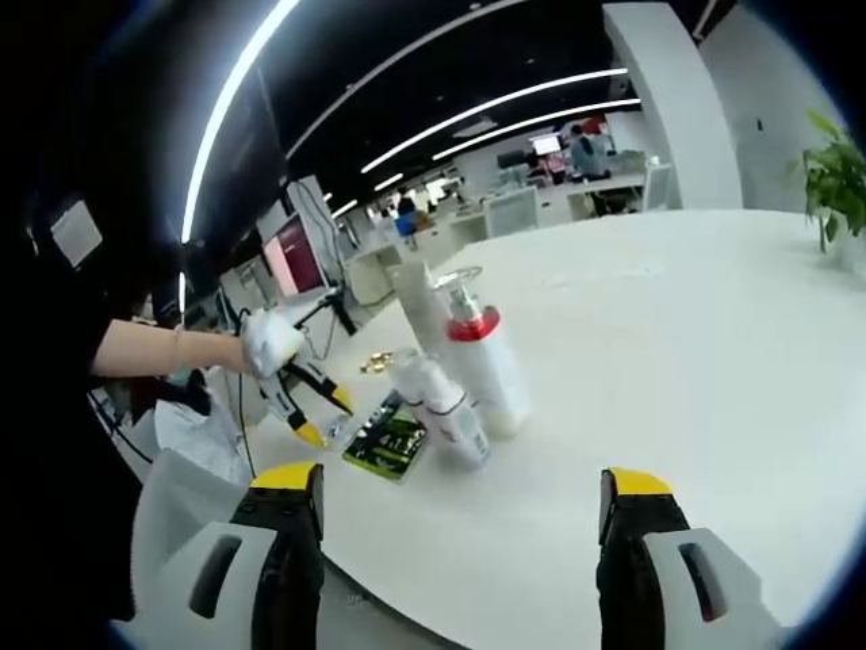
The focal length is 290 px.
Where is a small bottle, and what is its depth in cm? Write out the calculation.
Position in the image: (447, 400)
Opposite edges: (433, 421), (470, 404)
Span in the image = √((470 - 433)² + (421 - 404)²) = 41 px
Actual span ≈ 3.3 cm
Depth = focal length × actual span / span in the image = 290 × 3.3 / 41 = 23.3 cm
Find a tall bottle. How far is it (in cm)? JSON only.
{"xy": [482, 362], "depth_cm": 22.9}
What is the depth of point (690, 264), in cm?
39.6
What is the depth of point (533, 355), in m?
0.37
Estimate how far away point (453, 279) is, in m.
0.22
